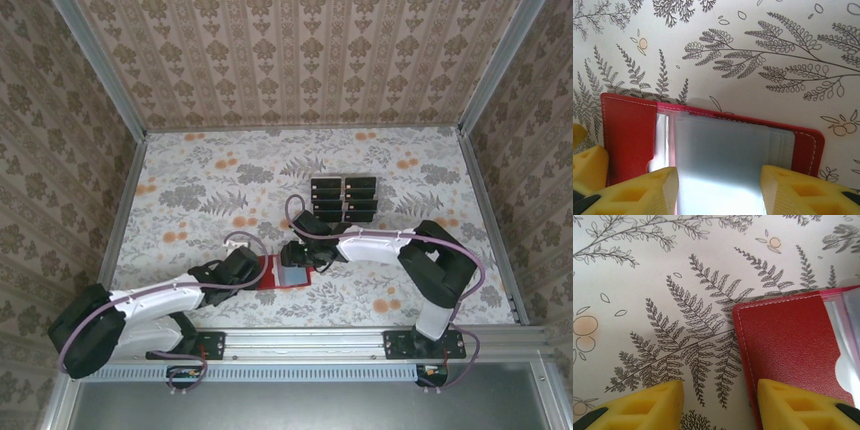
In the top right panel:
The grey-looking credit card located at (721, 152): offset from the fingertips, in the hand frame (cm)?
0 centimetres to the right, 1 centimetre up, 1 centimetre forward

